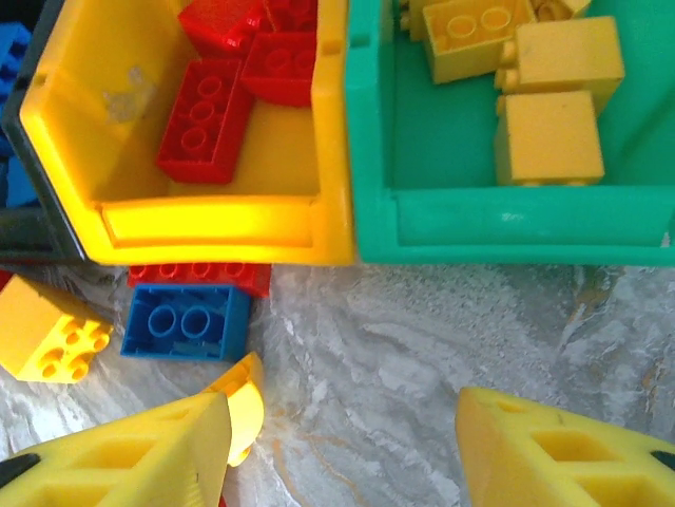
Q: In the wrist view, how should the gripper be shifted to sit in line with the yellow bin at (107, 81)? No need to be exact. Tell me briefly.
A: 10 centimeters to the left and 6 centimeters up, roughly.
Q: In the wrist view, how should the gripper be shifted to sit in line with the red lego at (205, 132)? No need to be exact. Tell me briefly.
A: 7 centimeters to the left and 4 centimeters up, roughly.
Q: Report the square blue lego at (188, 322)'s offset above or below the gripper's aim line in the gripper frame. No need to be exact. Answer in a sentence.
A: The up/down move of the end effector in its own frame that lines it up with the square blue lego at (188, 322) is 3 centimeters down.
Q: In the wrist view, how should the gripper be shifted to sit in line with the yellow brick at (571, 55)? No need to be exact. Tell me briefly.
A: 9 centimeters to the right and 7 centimeters up, roughly.
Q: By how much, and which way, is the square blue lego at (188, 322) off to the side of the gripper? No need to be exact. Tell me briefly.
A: 7 centimeters to the left, approximately.
